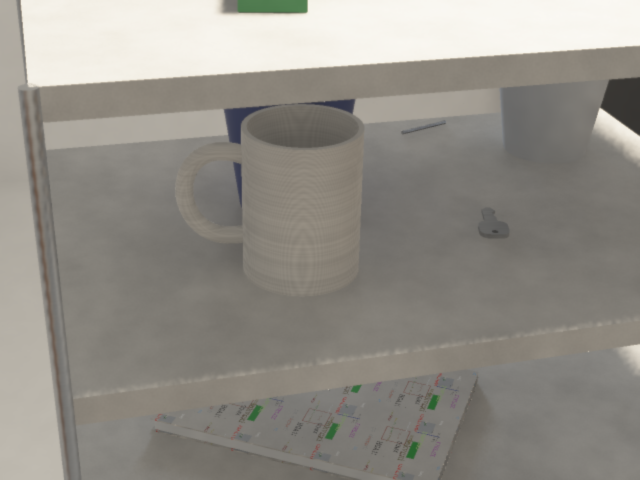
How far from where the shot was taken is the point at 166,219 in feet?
2.174

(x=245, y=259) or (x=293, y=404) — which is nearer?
(x=245, y=259)

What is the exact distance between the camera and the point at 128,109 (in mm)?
440

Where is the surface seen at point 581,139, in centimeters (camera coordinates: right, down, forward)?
(18.3, -7.0, 74.7)

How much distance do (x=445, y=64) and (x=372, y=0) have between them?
0.318 ft

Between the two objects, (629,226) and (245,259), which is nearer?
(245,259)

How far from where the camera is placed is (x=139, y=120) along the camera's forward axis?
13.317ft

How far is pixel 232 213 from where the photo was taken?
2.204 ft

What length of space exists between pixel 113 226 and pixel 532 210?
265mm

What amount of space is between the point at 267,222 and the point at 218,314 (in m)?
0.055

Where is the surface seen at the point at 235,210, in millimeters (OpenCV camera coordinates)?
(-54, -19, 676)

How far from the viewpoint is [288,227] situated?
0.565 metres

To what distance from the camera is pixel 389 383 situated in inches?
29.84

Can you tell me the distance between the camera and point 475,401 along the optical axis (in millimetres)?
758

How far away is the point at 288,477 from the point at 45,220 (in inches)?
11.78

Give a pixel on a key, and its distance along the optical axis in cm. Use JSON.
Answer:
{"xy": [492, 226], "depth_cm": 65.7}

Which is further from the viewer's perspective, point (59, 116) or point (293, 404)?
point (293, 404)

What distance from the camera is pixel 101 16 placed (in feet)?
1.686
